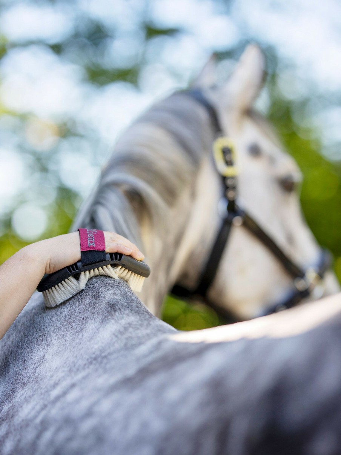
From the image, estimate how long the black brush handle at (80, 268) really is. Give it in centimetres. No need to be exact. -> It comes to about 15 cm.
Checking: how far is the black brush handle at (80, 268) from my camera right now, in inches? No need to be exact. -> Looks like 32 in.
